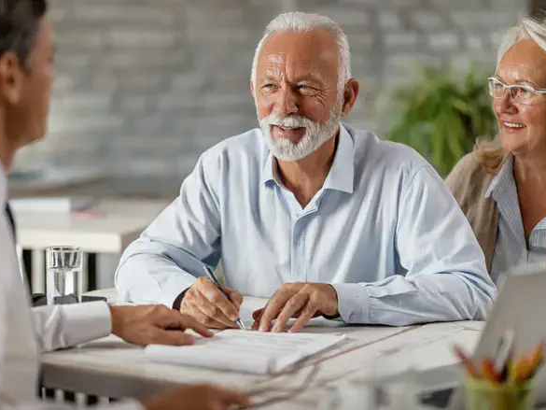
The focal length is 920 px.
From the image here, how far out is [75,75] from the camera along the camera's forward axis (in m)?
4.89

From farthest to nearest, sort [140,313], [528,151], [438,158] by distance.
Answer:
[438,158] → [528,151] → [140,313]

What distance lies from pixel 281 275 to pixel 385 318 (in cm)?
43

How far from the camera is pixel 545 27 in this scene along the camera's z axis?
255cm

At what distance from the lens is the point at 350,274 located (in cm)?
223

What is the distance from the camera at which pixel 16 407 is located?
3.81 feet

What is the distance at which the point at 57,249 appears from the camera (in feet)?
6.32

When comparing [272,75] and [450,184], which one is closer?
[272,75]

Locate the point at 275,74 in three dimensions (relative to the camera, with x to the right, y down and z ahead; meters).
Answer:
(0.01, -0.31, 2.20)

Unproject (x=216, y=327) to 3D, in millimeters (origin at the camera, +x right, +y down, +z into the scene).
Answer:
(-113, 243, 1828)

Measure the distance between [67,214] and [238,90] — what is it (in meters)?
1.29

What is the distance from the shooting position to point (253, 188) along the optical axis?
232cm

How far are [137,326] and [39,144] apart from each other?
3.45m

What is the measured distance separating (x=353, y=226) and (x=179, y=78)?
2771 mm

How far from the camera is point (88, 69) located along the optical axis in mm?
4878

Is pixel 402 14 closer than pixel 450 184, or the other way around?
pixel 450 184

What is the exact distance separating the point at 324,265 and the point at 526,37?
0.91 m

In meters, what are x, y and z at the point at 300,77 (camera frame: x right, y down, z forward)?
(0.06, -0.30, 2.19)

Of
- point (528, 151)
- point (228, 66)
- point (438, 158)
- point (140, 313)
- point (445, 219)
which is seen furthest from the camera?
point (228, 66)

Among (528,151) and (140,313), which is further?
(528,151)

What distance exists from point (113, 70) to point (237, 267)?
2.80 m

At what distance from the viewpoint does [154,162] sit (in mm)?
4902

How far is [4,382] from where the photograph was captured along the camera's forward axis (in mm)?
1251
